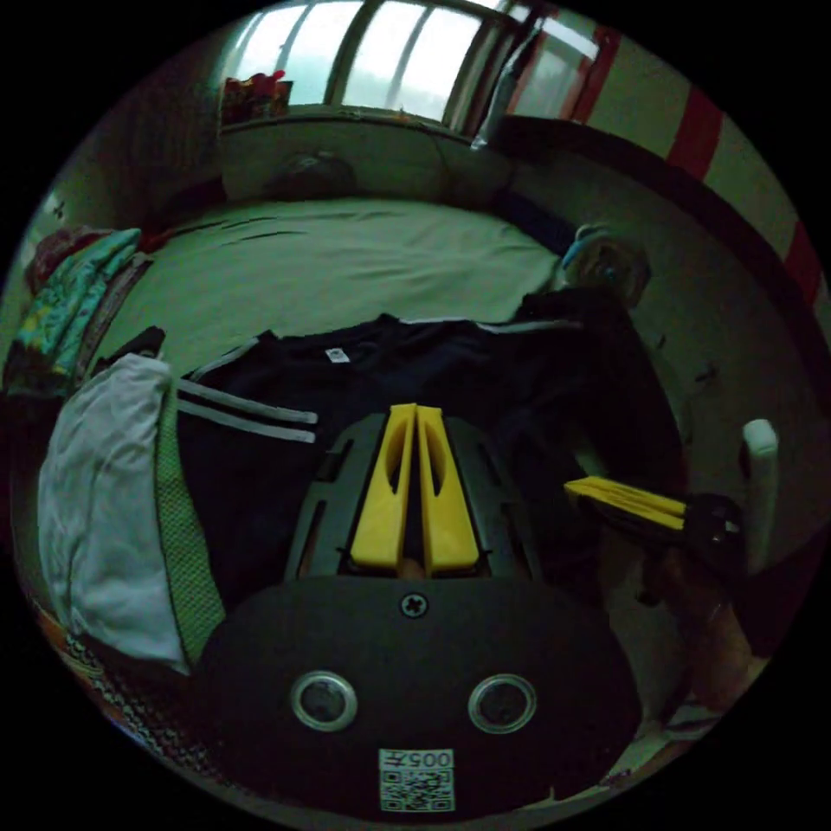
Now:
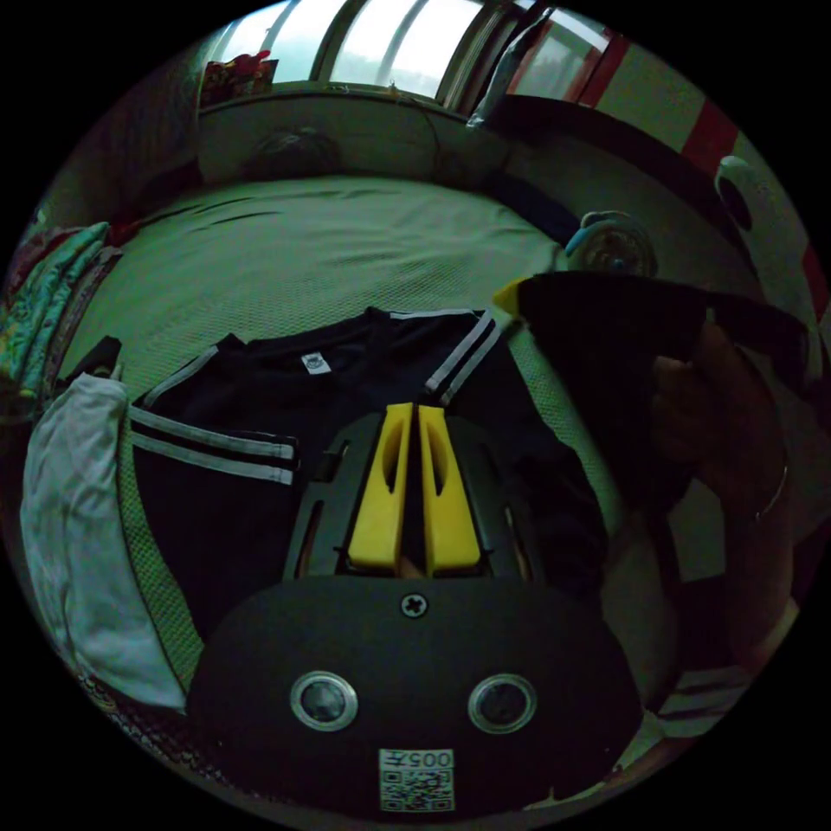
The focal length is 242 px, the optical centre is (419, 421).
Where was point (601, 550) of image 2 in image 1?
[593, 529]
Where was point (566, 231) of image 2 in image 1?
[565, 245]
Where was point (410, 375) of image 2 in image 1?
[417, 368]
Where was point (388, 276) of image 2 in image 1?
[399, 288]
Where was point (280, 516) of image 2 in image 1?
[302, 471]
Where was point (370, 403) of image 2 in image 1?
[381, 391]
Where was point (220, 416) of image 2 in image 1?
[257, 391]
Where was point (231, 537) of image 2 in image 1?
[257, 487]
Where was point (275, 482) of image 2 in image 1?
[300, 442]
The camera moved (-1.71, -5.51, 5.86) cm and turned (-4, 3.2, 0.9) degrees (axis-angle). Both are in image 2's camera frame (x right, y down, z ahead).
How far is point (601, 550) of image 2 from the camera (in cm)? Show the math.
In image 1: (593, 529)
Lens distortion: too large to triangulate
Depth by eye ≈ 29.8 cm
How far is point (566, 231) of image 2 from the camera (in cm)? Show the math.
In image 1: (565, 245)
Lens distortion: too large to triangulate
Depth by eye ≈ 92.3 cm
